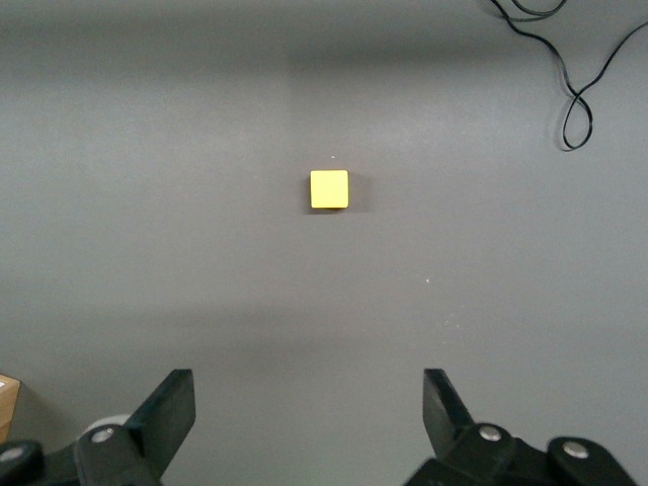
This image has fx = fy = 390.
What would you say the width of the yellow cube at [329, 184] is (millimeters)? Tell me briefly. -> Measured across, the yellow cube at [329, 184] comes to 50 millimeters.
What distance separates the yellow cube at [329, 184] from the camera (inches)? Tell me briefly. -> The yellow cube at [329, 184] lies at roughly 21.1 inches from the camera.
